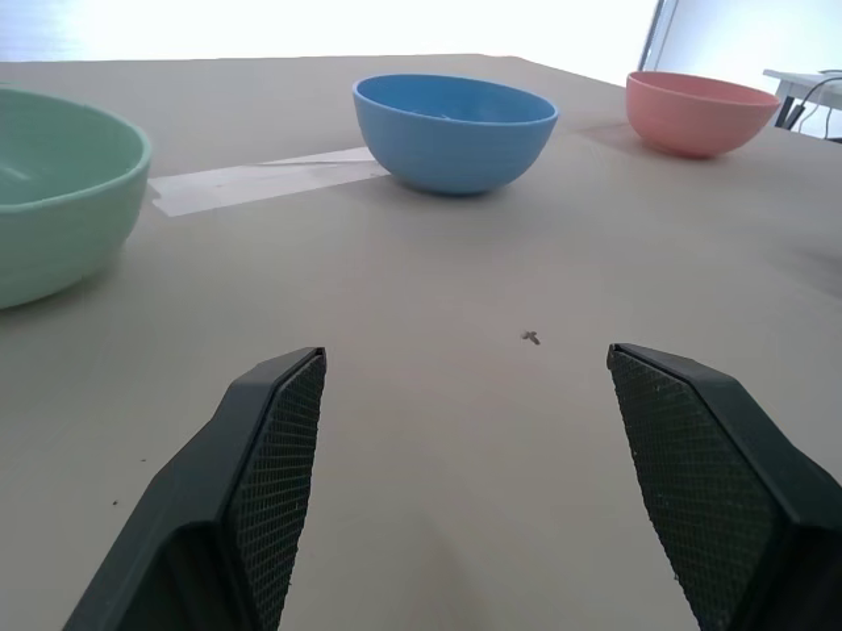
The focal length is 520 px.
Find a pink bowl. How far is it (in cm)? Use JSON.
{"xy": [693, 117], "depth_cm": 45.6}
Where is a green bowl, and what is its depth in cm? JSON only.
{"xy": [76, 213], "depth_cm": 18.9}
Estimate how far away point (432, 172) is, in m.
0.326
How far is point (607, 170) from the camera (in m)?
0.438
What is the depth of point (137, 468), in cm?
15.0
